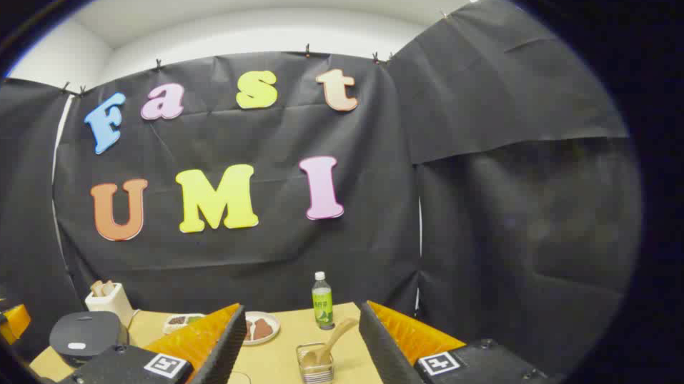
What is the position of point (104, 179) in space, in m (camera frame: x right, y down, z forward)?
(-1.051, -0.118, 0.608)

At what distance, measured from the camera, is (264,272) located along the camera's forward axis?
872 mm

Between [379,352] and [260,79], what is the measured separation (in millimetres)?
1170

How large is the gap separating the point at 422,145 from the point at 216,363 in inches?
42.51

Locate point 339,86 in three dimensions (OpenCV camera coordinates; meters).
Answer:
(0.011, -0.610, 1.054)

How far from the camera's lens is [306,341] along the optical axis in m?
0.529

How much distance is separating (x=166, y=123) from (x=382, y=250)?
1196 mm

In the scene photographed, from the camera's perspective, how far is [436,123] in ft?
2.935

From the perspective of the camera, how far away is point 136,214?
0.679 m

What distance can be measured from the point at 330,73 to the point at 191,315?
1416 millimetres

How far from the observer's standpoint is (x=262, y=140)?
937 millimetres

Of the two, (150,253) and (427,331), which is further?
(150,253)

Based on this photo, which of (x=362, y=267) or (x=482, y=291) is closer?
(x=482, y=291)

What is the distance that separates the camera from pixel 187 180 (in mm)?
806

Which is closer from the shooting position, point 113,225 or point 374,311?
point 374,311

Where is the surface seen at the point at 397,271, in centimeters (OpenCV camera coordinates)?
(27.5, 41.0, 99.1)

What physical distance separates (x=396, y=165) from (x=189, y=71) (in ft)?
3.767

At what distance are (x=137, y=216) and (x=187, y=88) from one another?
2.356 ft

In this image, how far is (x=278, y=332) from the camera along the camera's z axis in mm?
571

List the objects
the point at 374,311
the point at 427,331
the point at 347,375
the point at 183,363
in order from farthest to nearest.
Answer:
1. the point at 347,375
2. the point at 374,311
3. the point at 427,331
4. the point at 183,363

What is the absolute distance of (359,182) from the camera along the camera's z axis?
1.028 metres

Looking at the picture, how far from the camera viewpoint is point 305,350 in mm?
383

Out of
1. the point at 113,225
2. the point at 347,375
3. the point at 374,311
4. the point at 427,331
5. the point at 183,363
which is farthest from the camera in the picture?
the point at 113,225
